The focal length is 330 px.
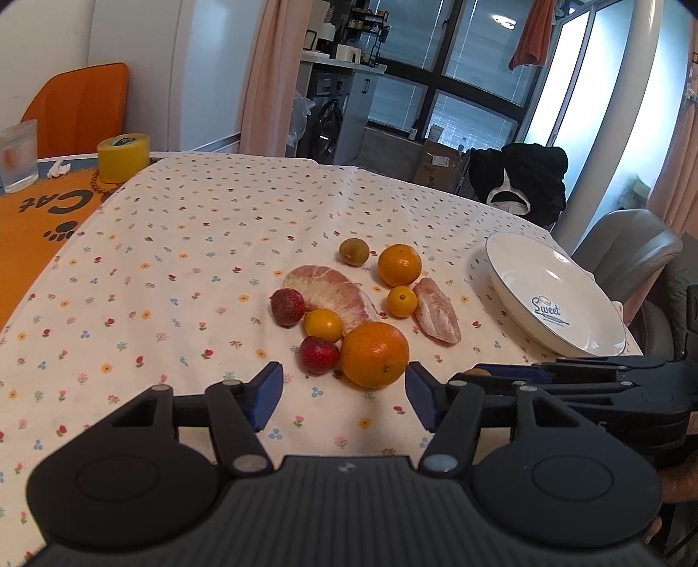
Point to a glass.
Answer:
[18,155]

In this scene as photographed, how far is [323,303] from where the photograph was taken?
0.242 meters

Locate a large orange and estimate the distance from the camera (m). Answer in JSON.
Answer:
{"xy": [375, 354], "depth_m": 0.189}

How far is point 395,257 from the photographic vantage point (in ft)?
0.924

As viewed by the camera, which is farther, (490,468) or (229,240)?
(229,240)

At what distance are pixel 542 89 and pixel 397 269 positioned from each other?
2592mm

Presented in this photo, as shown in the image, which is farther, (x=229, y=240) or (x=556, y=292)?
(x=556, y=292)

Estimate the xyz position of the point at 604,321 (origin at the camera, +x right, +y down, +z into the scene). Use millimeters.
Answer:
(319, 37, 306)

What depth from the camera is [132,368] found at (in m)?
0.170

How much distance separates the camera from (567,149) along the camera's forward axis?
51.65 inches

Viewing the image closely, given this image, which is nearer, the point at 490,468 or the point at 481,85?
the point at 490,468

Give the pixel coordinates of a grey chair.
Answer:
[628,249]

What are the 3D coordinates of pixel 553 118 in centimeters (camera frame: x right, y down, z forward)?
(128.4, -107.8, 149.7)

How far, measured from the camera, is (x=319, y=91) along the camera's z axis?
1.457m

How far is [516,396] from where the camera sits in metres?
0.085

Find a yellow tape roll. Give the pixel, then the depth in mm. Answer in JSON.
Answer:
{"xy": [123, 157], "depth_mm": 328}

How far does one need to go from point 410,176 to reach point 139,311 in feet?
9.015

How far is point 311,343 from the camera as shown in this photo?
201 mm

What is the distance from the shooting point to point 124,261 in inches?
8.90

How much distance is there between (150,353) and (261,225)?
0.604ft

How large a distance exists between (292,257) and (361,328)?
120mm
